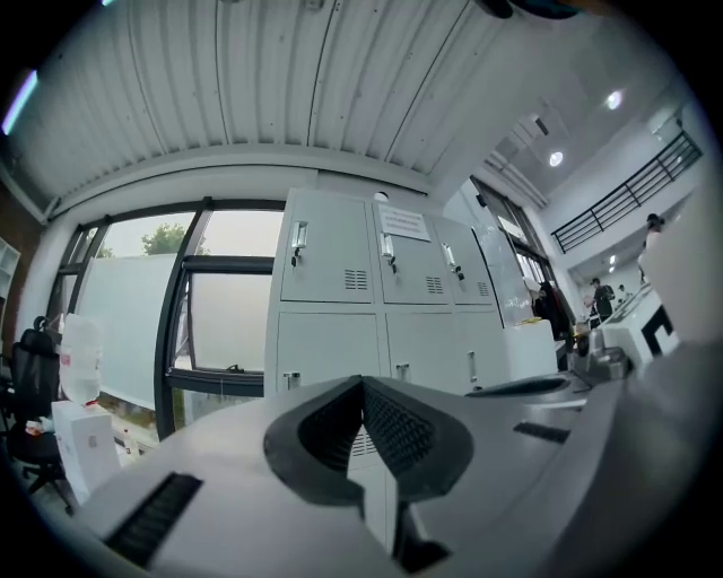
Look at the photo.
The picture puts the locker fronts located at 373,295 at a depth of 0.50 m.
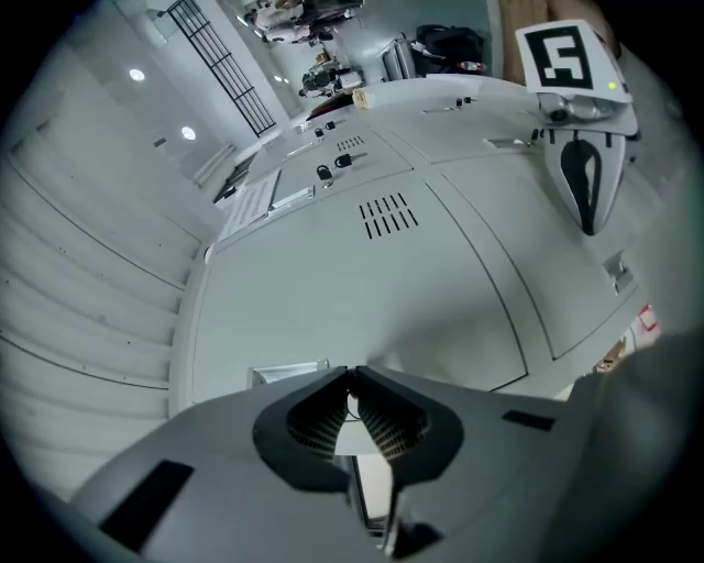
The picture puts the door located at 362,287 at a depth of 0.17 m.
